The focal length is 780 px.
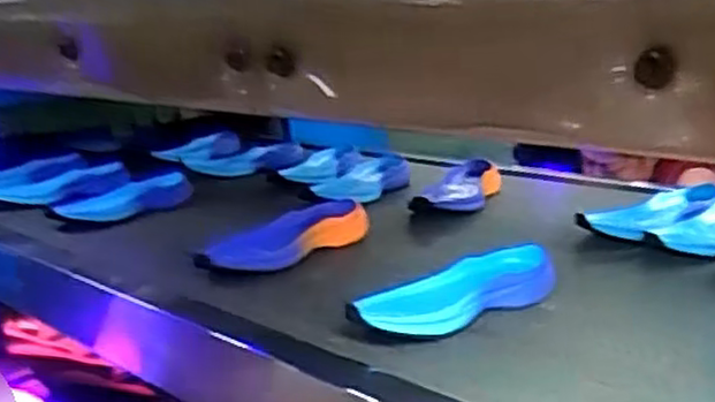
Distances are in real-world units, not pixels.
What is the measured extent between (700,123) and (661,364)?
407mm

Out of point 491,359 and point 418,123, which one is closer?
point 418,123

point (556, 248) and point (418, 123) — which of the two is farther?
point (556, 248)

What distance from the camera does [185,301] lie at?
85.4cm

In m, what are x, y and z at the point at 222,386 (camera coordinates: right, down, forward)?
(-0.132, 0.189, 0.807)

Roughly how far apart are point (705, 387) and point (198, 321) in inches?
18.63

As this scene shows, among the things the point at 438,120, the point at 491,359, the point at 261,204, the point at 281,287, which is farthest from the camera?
the point at 261,204

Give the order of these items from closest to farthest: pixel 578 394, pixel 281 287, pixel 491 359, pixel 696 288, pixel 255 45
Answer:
1. pixel 255 45
2. pixel 578 394
3. pixel 491 359
4. pixel 696 288
5. pixel 281 287

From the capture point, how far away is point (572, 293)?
0.799m

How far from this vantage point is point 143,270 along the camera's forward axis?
1.011 m

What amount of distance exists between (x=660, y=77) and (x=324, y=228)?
78.6cm

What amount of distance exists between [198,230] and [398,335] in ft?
2.043

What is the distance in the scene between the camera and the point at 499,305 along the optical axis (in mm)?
749

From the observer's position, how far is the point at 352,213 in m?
1.059

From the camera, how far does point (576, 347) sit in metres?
0.657

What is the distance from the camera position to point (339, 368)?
2.147 ft

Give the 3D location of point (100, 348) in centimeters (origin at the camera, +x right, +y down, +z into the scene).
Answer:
(-28.7, 17.3, 94.8)

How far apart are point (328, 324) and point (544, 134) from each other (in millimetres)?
492

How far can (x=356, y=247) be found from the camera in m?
1.044

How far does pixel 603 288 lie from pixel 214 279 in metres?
0.434

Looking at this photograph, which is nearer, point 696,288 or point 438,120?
point 438,120

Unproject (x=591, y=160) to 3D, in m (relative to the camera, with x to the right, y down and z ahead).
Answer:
(0.511, -0.087, 1.672)

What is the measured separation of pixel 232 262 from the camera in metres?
0.958
